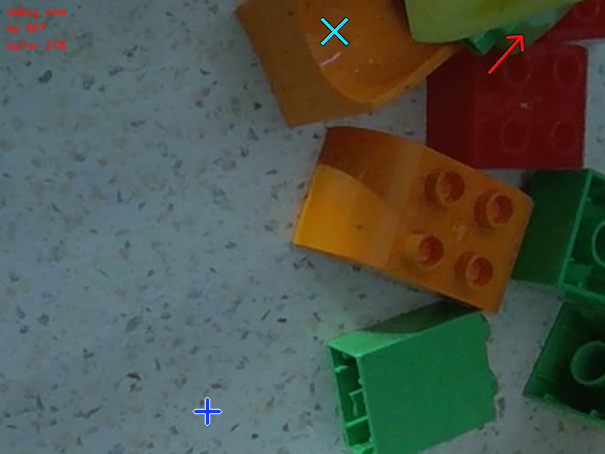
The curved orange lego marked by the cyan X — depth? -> Around 151 mm
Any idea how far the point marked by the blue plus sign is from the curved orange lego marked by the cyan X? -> Around 94 mm
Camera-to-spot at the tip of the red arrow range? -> Around 169 mm
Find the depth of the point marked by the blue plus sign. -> Around 172 mm
